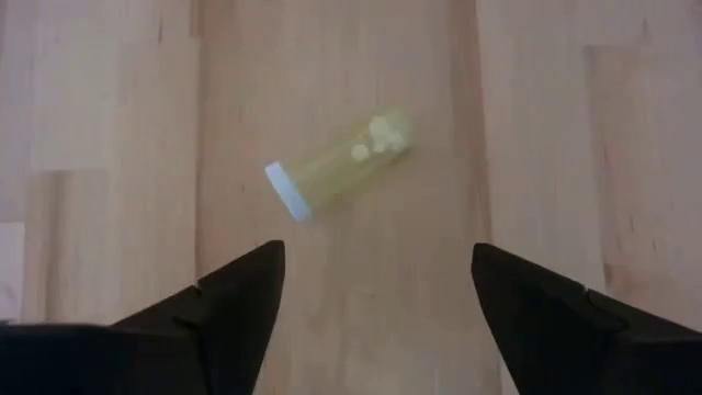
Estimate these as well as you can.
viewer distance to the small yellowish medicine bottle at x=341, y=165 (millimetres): 165
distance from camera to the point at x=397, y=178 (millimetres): 162
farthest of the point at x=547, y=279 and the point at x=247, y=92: point at x=247, y=92
